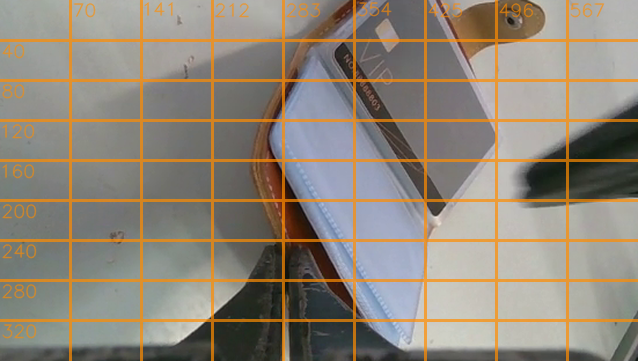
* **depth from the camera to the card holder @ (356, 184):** 17.2 centimeters
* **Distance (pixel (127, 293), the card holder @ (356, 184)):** 8.2 centimeters
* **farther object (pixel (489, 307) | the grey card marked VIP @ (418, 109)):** Pixel (489, 307)
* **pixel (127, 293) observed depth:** 14.4 centimeters
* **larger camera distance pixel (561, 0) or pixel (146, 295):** Pixel (561, 0)
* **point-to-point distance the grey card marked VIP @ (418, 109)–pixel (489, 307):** 12.0 centimeters
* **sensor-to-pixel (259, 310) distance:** 9.2 centimeters
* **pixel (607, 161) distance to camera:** 12.3 centimeters
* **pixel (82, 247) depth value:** 13.7 centimeters
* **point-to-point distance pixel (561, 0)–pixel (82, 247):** 31.4 centimeters
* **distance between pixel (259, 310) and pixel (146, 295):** 7.0 centimeters
